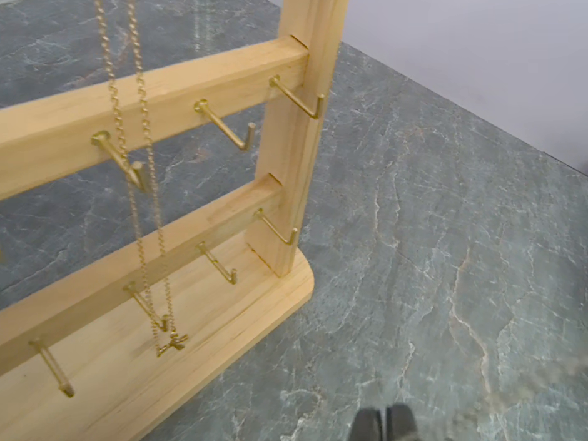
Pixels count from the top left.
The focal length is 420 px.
the spot at pixel (x=381, y=71) depth estimate - 575mm.
distance from camera to the spot at pixel (x=455, y=27) - 562mm.
lens-to-spot at pixel (x=358, y=430) distance - 86mm.
measured distance the spot at pixel (x=455, y=27) to the spot at pixel (x=96, y=19) - 462mm.
the spot at pixel (x=327, y=193) distance from lens - 413mm.
lens-to-spot at pixel (x=18, y=94) distance - 438mm.
